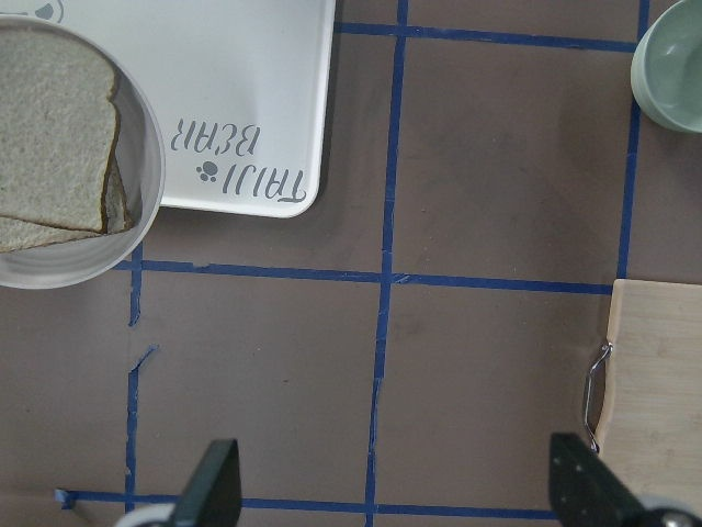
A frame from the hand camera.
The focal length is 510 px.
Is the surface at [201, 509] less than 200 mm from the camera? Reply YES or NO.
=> YES.
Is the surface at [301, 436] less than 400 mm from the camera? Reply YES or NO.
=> NO.
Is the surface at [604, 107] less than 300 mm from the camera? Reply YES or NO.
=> NO.
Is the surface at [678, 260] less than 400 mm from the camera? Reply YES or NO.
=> NO.
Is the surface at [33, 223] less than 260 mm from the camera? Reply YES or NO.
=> NO.
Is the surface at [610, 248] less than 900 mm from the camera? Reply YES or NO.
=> YES.
